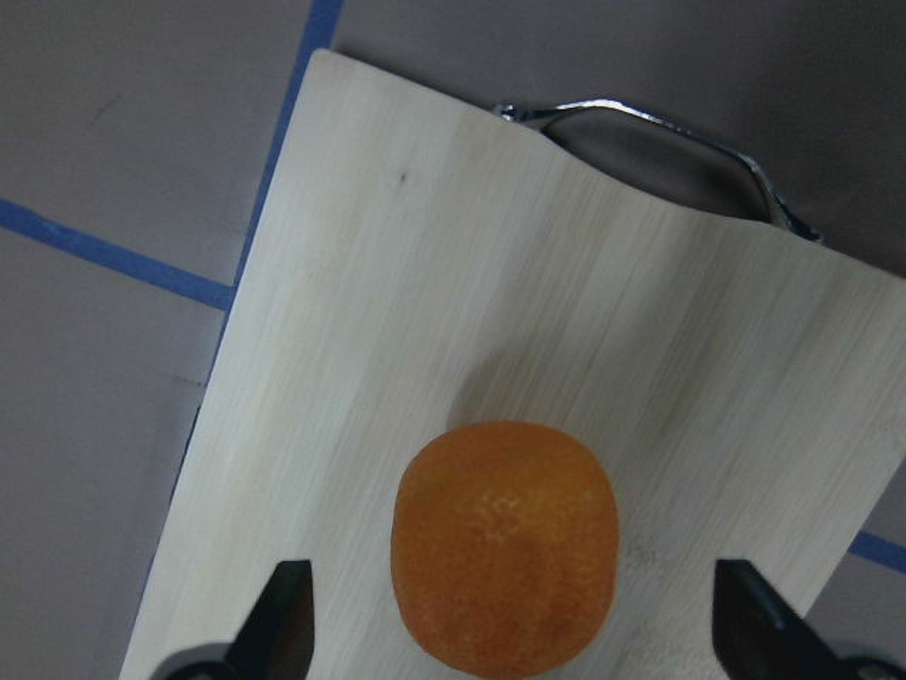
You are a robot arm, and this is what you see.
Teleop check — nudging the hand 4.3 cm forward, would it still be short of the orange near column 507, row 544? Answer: nope
